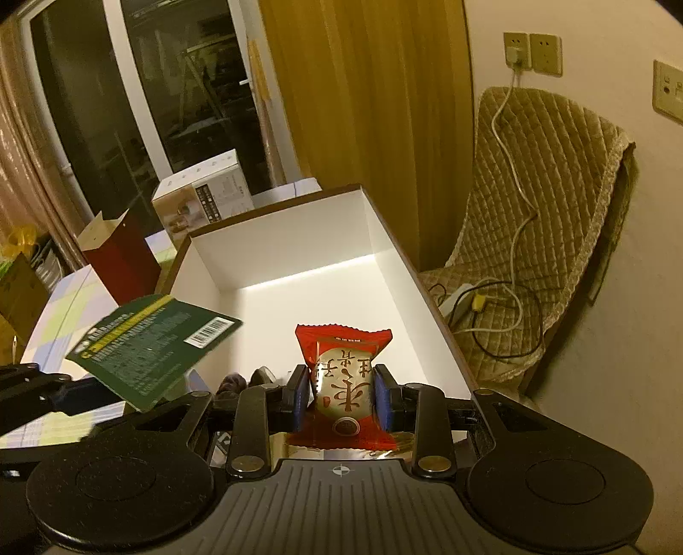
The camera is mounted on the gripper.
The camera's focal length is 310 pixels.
Question: Find the depth of the point at (x=178, y=337).
Answer: About 169 mm.

Question: Calculate the distance from the point at (x=359, y=255) to the green card at pixel (x=154, y=341).
Answer: About 340 mm.

Question: What distance is there between the point at (x=462, y=385) and the quilted cover at pixel (x=546, y=213)?
Answer: About 536 mm.

Question: Can you tell how far the red snack packet at pixel (x=345, y=363) is from the camera?
Answer: About 131 mm.

